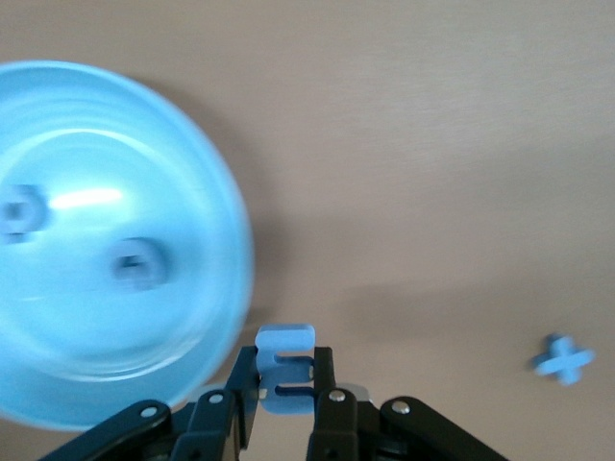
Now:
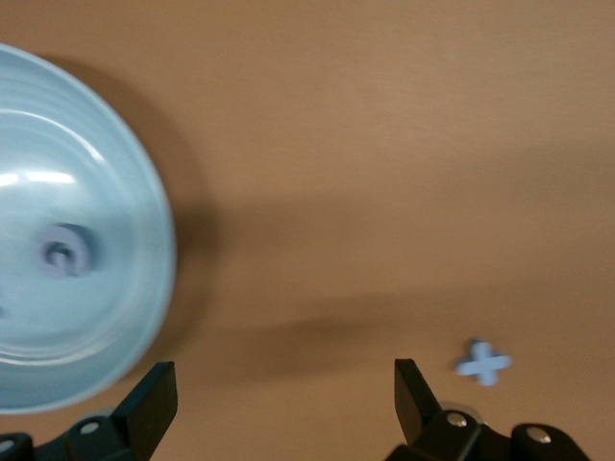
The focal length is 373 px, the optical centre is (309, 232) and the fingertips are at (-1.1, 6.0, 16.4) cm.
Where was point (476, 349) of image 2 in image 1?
[556, 345]
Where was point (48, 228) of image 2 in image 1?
[121, 242]
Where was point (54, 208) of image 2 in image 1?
[125, 223]
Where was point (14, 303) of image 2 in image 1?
[88, 319]
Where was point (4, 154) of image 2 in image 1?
[75, 172]
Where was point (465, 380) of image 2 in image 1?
[546, 380]
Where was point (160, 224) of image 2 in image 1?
[234, 230]
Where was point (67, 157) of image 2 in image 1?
[138, 171]
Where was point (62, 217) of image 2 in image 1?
[134, 231]
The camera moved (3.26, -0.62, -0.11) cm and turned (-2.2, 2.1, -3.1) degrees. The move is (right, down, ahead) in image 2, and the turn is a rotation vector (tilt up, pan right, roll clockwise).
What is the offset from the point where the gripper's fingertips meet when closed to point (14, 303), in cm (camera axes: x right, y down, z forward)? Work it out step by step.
Same point in image 1: (88, 319)
Lens distortion: small
Without the rotation = (88, 319) rotated by (2.2, -2.1, 3.1) degrees = (67, 293)
Parallax in x = 67 - 14 = 53 px
Pixels from centre = 67 - 309 = -242 px
Depth = (focal length * move right - pixels from centre * move ahead) / parallax = (373 * 3.26 - (-242) * (-0.11)) / 53 = (1215.98 - 26.62) / 53 = 1189.36 / 53 = 22.4 cm
Right of the camera ~ -17.9 cm
Down from the camera ~ 4.3 cm
Offset = (right, down, depth) - fingertips = (-17.9, 4.3, 22.4) - (-1.1, 6.0, 16.4) = (-16.8, -1.7, 6.0) cm
Would closing now pinch that exact spot? no
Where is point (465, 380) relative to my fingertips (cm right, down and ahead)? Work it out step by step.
Same point in image 1: (546, 380)
Lens distortion: small
Without the rotation = (546, 380) rotated by (2.2, -2.1, 3.1) degrees = (516, 372)
Parallax in x = 516 - 465 = 51 px
Pixels from centre = 516 - 309 = 207 px
Depth = (focal length * move right - pixels from centre * move ahead) / parallax = (373 * 3.26 - 207 * (-0.11)) / 51 = (1215.98 - (-22.77)) / 51 = 1238.75 / 51 = 24.3 cm
Right of the camera ~ 10.3 cm
Down from the camera ~ 9.8 cm
Offset = (right, down, depth) - fingertips = (10.3, 9.8, 24.3) - (-1.1, 6.0, 16.4) = (11.4, 3.8, 7.9) cm
Would closing now pinch that exact spot? no
